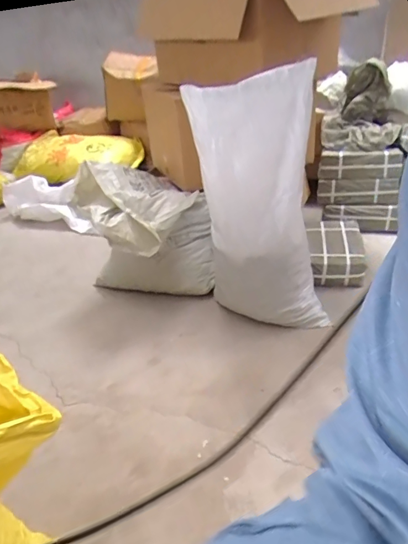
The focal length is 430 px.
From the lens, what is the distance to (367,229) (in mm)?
2072

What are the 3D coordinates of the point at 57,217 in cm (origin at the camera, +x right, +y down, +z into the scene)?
(-88.6, -33.0, 259.9)

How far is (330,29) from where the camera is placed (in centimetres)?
159.8

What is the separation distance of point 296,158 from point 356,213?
854 mm

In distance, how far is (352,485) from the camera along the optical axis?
0.244 m

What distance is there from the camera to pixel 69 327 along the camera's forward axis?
67.89 inches

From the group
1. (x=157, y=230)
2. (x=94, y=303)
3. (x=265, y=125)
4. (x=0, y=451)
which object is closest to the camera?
(x=0, y=451)

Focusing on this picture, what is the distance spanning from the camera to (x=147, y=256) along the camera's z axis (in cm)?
163.7

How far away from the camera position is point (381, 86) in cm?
221.9

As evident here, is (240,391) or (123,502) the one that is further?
(240,391)

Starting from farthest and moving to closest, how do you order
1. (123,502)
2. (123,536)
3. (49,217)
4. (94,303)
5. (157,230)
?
(49,217), (94,303), (157,230), (123,502), (123,536)

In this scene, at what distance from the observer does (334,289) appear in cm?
171.4

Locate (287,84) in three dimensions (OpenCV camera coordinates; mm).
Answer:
(246, -552, 1262)

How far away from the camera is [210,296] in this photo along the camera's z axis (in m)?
1.794

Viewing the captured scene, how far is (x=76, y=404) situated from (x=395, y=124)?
1.991 m

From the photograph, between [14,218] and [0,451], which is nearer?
[0,451]

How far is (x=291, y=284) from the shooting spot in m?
1.519

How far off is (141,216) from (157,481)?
0.908 m

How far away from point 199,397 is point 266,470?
1.014 feet

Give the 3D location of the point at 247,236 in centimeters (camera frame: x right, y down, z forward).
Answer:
(13.8, -11.2, 135.1)

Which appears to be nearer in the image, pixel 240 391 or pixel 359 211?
pixel 240 391

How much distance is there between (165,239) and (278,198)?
0.499 m

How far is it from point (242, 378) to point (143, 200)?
750 mm
